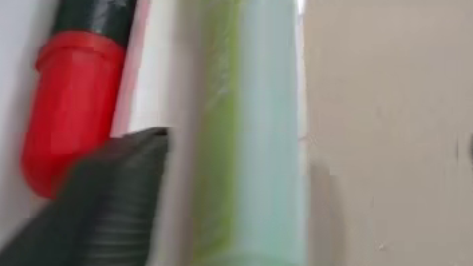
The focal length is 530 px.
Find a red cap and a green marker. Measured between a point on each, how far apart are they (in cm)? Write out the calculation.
Red cap: pixel (73, 104), depth ≈ 10.5 cm
Green marker: pixel (247, 124), depth ≈ 10.7 cm
Gap across the image ≈ 3.5 cm
Depth gap = 10.7 − 10.5 = 0.2 cm
Straight-line distance = √(gap across the image² + depth gap²) = √(3.5² + 0.2²) = 3.5 cm
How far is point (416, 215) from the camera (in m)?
0.13
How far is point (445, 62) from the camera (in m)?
0.16
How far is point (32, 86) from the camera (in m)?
0.12
